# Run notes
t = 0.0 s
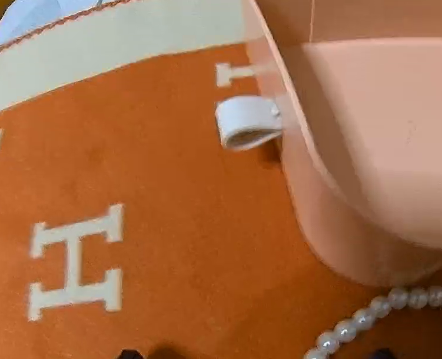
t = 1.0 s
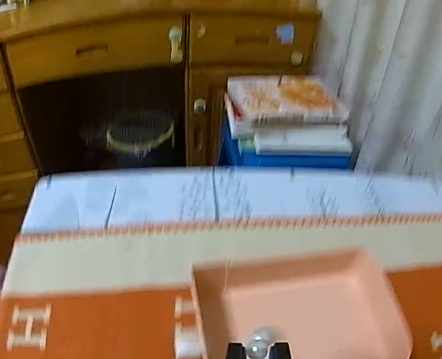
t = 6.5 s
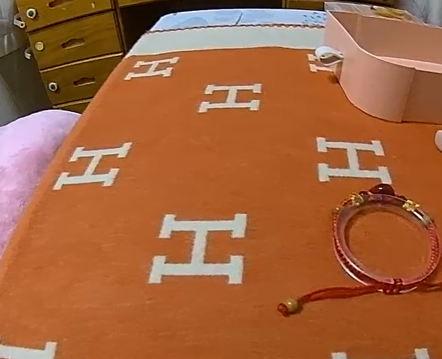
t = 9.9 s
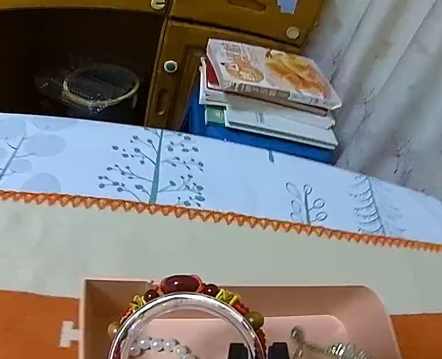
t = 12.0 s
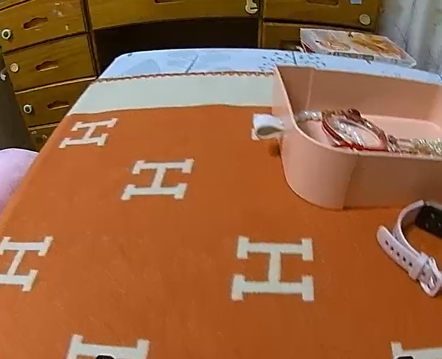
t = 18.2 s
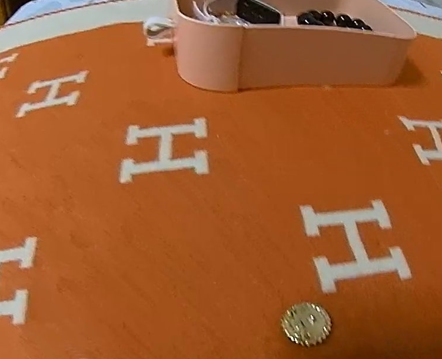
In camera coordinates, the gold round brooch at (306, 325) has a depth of 131mm.
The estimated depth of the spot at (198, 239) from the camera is 159mm.
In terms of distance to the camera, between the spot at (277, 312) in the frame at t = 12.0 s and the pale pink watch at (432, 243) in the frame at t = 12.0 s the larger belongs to the pale pink watch at (432, 243) in the frame at t = 12.0 s.
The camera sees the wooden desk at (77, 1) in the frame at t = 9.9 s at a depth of 723mm.
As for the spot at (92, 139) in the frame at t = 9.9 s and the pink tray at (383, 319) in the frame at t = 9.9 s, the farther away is the spot at (92, 139) in the frame at t = 9.9 s.
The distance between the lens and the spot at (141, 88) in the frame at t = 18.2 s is 239mm.
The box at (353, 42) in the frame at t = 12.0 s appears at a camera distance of 803mm.
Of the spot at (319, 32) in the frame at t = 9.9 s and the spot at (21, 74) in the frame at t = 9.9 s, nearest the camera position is the spot at (319, 32) in the frame at t = 9.9 s.
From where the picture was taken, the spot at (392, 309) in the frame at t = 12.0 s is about 178mm away.
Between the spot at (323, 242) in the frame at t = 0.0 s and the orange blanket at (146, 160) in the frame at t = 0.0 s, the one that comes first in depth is the spot at (323, 242) in the frame at t = 0.0 s.
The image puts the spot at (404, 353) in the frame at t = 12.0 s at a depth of 157mm.
